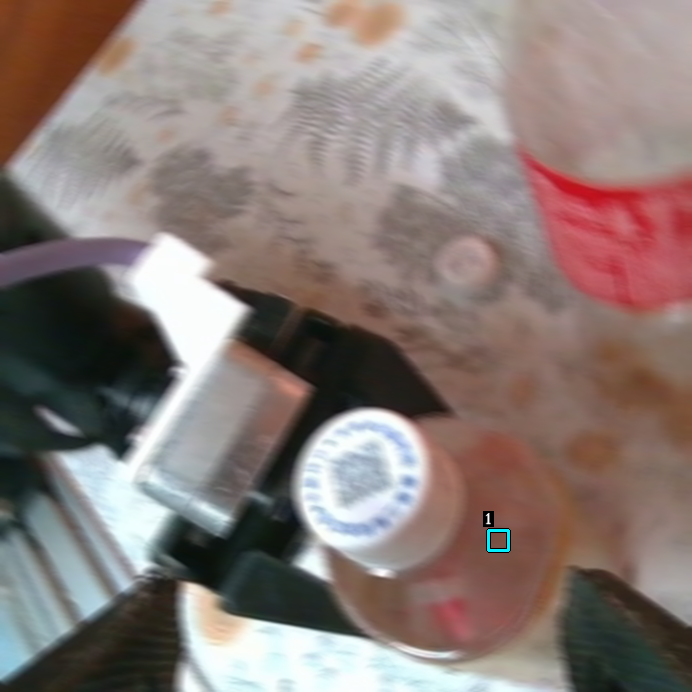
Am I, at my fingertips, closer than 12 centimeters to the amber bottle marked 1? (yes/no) Yes.
